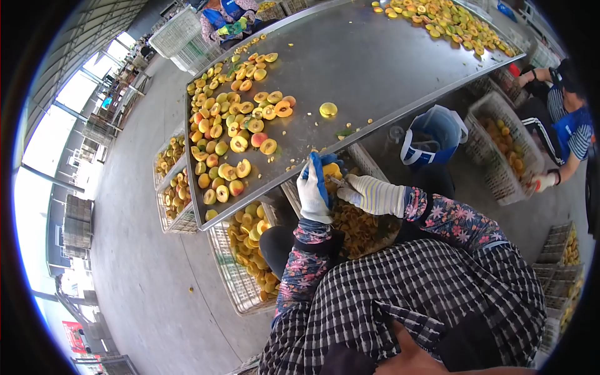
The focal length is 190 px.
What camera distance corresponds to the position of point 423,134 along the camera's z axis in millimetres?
806

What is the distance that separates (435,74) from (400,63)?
0.545 ft

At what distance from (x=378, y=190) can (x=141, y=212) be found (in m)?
2.571

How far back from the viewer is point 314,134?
25.88 inches

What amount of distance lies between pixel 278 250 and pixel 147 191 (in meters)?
2.275

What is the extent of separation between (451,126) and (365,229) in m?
0.633

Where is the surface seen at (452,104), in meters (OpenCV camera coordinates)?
(0.851, -0.512, 0.811)

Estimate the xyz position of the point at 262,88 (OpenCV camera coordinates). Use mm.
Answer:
(-226, -503, 831)

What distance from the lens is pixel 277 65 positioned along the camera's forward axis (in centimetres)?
86.1

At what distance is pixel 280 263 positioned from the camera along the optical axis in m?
0.471

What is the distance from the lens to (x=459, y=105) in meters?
0.843

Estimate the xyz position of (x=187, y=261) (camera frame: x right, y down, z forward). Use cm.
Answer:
(-95.1, 55.4, 123.5)

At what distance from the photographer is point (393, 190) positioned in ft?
1.128

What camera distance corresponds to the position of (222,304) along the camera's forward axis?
105.5cm

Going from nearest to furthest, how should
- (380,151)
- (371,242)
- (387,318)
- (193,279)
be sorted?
(387,318)
(371,242)
(380,151)
(193,279)

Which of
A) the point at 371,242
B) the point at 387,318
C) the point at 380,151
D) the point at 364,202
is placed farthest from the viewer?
the point at 380,151

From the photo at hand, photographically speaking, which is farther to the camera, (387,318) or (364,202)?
(364,202)

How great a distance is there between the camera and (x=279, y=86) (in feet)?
2.588

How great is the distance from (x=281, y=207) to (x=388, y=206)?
63.2cm

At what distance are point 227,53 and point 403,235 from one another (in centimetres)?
152.9

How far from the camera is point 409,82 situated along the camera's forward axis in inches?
24.12

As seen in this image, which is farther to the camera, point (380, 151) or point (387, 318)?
point (380, 151)
